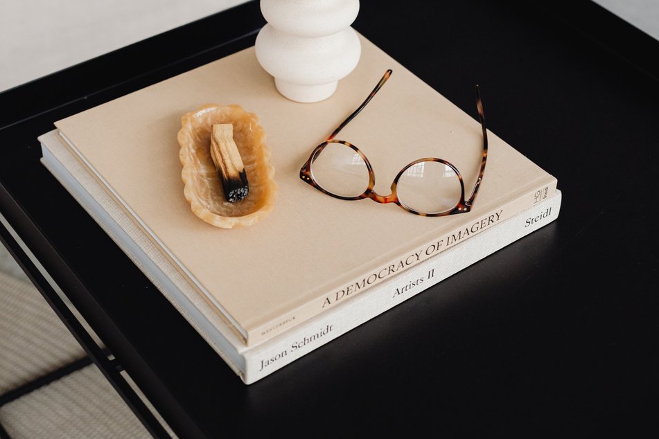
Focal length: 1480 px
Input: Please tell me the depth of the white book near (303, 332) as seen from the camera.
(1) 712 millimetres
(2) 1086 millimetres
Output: (2) 1086 millimetres
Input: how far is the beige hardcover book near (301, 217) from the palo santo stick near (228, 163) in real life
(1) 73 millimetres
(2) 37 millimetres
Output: (1) 73 millimetres
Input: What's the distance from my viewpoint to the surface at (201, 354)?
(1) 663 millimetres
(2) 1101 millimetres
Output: (2) 1101 millimetres
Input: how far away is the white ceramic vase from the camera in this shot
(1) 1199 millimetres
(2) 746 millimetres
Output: (1) 1199 millimetres
